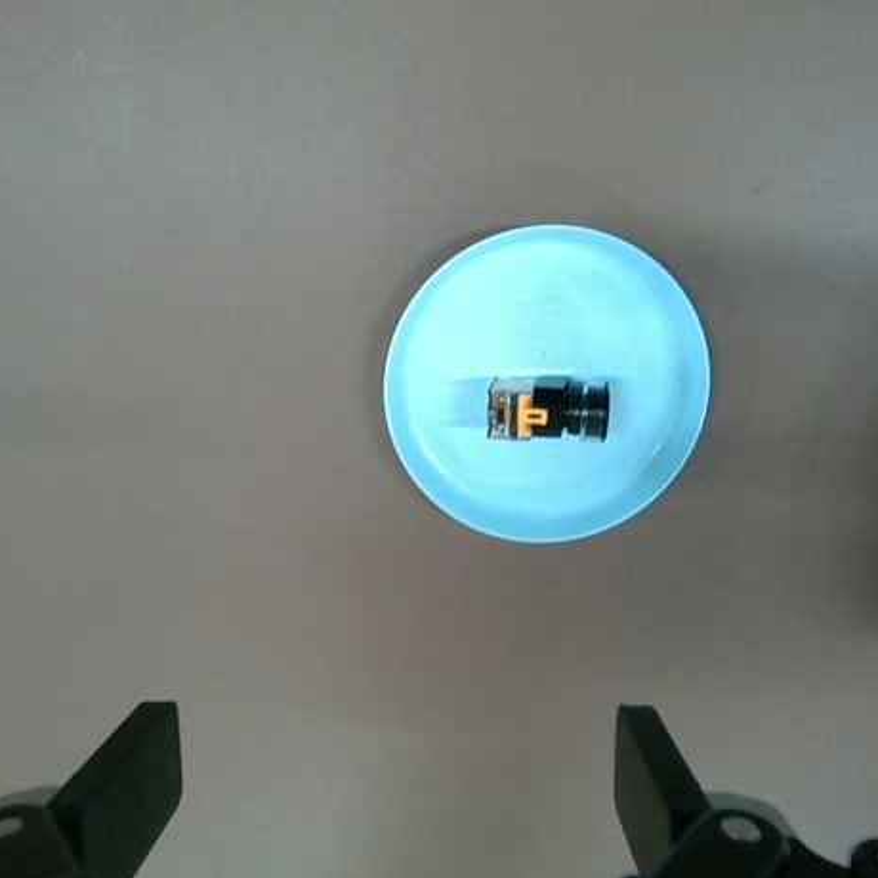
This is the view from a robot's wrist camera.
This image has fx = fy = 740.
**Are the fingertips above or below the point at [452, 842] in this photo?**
above

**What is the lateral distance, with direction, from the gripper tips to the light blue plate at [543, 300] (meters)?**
0.07m right

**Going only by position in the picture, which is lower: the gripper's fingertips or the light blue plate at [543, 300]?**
the gripper's fingertips

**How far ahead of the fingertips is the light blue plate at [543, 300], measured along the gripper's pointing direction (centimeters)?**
~27cm

